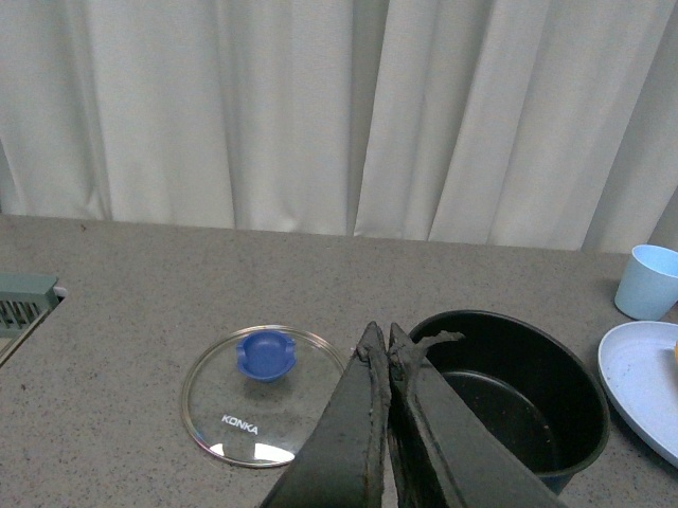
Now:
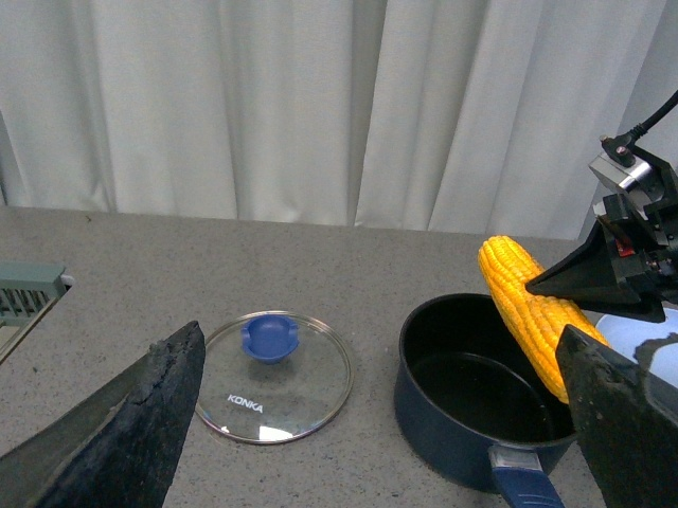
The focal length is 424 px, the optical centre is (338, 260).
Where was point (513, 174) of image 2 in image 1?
[515, 183]
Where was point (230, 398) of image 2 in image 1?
[224, 419]
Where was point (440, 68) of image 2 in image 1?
[441, 76]
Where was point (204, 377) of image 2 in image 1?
[198, 395]
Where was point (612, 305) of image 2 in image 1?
moved
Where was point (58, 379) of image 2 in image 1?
[47, 397]
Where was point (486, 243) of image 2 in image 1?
moved
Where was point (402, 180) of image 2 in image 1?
[402, 189]
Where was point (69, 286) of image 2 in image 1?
[61, 298]
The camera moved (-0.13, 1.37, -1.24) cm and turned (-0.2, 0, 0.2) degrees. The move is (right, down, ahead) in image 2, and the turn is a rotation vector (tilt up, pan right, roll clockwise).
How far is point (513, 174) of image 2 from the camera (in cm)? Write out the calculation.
Same point in image 1: (515, 183)
Lens distortion: small
Corrected for the turn = (515, 183) rotated by (0.2, 0, -0.2) degrees = (515, 181)
Shift in y = 181 - 174 = 7 px, too small to triangulate
Depth ≈ 66.9 cm
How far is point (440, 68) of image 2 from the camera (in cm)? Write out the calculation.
Same point in image 1: (441, 76)
Lens distortion: small
Corrected for the turn = (441, 76) rotated by (0.2, 0, -0.2) degrees = (441, 74)
Shift in y = 74 - 68 = 6 px, too small to triangulate
Depth ≈ 58.5 cm
